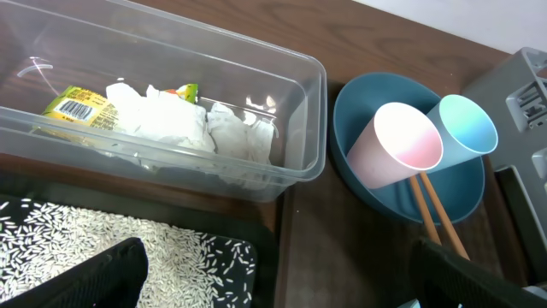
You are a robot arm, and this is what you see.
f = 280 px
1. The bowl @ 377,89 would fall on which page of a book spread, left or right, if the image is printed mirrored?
Left
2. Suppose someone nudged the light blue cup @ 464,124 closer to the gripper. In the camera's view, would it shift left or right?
Left
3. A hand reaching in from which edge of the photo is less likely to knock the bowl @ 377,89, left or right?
Left
